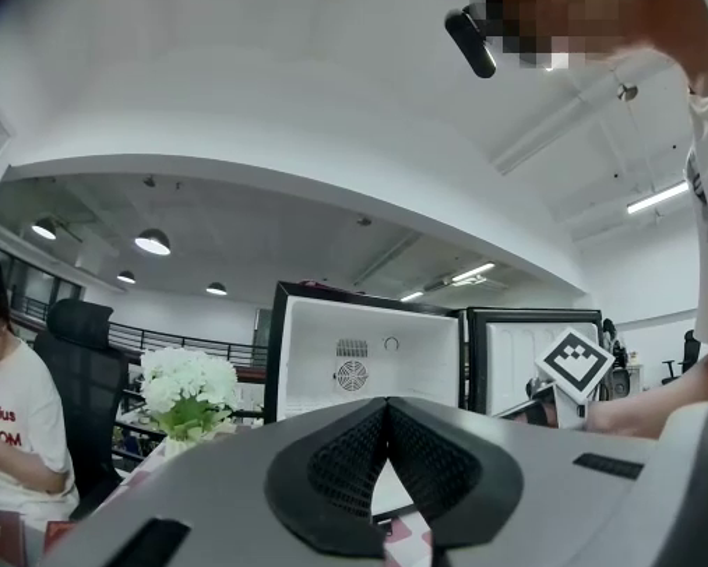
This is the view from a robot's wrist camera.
Operator: Seen from the camera, which is farther off, pixel column 268, row 243 or pixel column 285, row 221?
Robot: Pixel column 268, row 243.
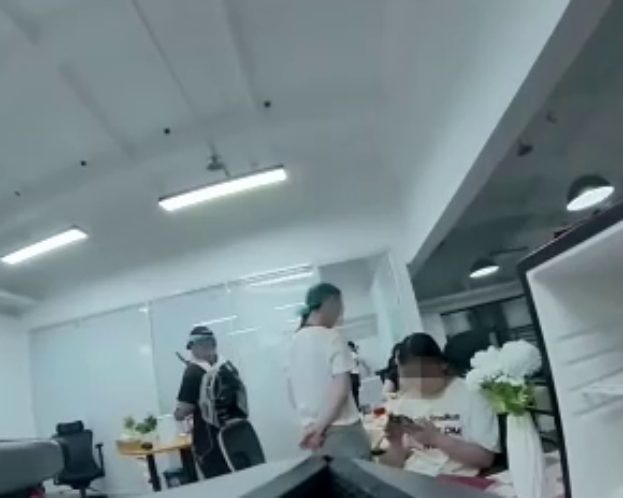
Operator: Seen from the camera, which is farther off, pixel column 39, row 365 or pixel column 78, row 89?
Robot: Pixel column 39, row 365.
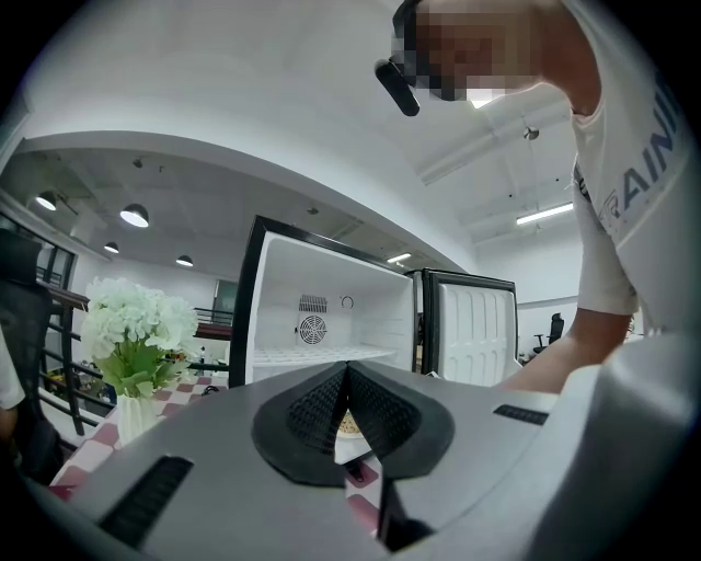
Operator: Seen from the camera, which is farther off, pixel column 203, row 260 or pixel column 273, row 235?
Robot: Pixel column 203, row 260.
